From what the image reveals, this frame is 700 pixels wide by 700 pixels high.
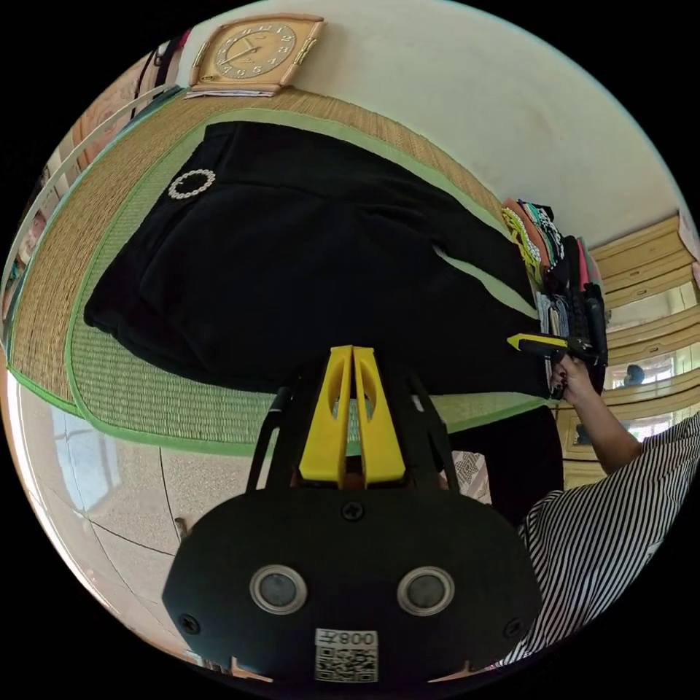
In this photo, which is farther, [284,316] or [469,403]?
[469,403]

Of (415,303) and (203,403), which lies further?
(415,303)

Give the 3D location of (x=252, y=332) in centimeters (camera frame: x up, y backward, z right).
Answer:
(2.7, -21.2, -11.4)

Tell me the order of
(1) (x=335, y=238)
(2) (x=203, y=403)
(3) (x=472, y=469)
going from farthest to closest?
(3) (x=472, y=469)
(1) (x=335, y=238)
(2) (x=203, y=403)

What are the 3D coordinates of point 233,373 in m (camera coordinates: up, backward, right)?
(-0.018, -0.201, -0.132)

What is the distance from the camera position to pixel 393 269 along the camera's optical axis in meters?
0.31

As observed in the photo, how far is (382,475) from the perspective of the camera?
0.204 feet

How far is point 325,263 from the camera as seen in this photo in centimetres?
25.8

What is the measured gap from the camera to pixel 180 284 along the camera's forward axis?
179 millimetres

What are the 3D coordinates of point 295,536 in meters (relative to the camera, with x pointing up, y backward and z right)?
(-0.047, -0.041, -0.016)

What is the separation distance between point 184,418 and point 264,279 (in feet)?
0.61

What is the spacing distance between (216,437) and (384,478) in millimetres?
206

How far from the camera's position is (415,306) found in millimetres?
316

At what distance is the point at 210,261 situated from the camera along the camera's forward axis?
0.645 feet

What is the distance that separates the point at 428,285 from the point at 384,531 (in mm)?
362

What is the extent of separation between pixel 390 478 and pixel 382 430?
0.02 meters

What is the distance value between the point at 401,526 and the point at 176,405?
0.24 metres

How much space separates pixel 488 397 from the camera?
0.40 metres

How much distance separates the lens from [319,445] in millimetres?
70

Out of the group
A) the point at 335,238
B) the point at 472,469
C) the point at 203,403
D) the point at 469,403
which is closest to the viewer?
the point at 203,403

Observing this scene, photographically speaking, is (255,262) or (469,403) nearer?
(255,262)

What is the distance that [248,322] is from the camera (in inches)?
8.30

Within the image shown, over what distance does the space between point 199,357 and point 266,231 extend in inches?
6.92
